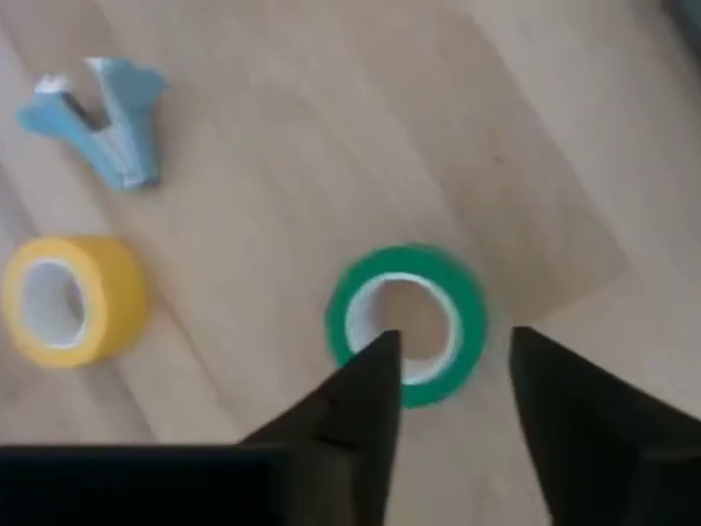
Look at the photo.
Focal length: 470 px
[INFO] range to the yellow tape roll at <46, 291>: 9 in
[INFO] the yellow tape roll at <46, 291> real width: 3 in
